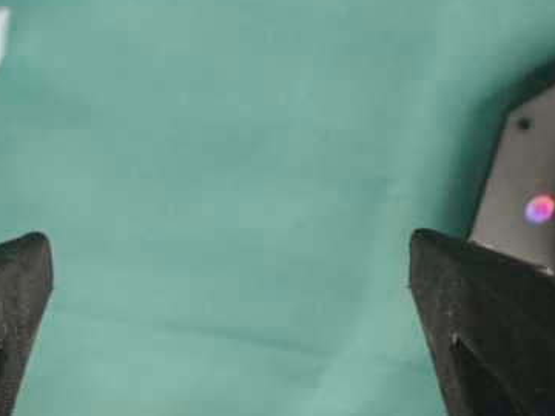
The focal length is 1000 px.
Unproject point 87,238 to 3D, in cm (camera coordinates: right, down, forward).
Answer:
(-8.1, 1.3, 42.4)

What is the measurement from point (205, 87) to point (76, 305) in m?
0.115

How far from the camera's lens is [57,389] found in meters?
0.453

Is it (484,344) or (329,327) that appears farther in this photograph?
(329,327)

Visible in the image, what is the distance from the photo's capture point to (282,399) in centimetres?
45.9

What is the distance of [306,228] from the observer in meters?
0.426

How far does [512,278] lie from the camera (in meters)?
0.132

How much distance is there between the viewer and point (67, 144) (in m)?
0.407

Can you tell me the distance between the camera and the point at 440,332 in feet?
0.488

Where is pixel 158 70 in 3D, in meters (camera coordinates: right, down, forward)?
(-0.048, -0.055, 0.397)

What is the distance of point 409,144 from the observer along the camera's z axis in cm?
41.4

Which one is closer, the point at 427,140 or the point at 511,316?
the point at 511,316

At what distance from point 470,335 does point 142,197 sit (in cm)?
28.8

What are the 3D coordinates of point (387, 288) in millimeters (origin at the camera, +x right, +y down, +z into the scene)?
(48, 35, 439)

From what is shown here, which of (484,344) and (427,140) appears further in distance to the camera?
(427,140)

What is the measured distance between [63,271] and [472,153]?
0.180 metres

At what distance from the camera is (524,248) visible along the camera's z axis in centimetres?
41.7

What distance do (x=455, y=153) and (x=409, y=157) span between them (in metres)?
0.019

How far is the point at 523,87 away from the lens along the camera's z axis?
405 millimetres

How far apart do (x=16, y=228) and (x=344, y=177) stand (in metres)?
0.140

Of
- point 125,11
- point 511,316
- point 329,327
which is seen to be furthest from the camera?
point 329,327

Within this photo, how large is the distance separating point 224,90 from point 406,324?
0.438 ft

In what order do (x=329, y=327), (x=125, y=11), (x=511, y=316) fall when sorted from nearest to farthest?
(x=511, y=316) → (x=125, y=11) → (x=329, y=327)
